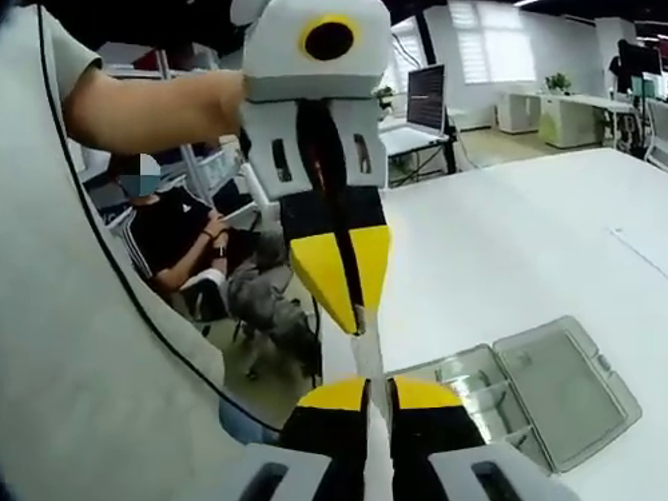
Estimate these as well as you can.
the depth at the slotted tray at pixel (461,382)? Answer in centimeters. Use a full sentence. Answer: The distance between the lens and the slotted tray at pixel (461,382) is 26.5 cm.
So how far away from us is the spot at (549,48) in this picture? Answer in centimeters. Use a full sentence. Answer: From the lens, the spot at (549,48) is about 292.8 cm away.
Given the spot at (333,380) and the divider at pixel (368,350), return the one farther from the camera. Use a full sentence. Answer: Seen from the camera, of the spot at (333,380) and the divider at pixel (368,350) the further one is the spot at (333,380).
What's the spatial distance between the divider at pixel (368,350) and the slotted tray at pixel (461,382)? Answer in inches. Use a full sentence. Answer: The distance separating the divider at pixel (368,350) and the slotted tray at pixel (461,382) is roughly 8.6 in.
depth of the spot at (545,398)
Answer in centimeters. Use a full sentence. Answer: Seen from the camera, the spot at (545,398) lies at a depth of 19.1 cm.
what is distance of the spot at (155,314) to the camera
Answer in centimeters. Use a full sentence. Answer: The camera sees the spot at (155,314) at a depth of 21.7 cm.
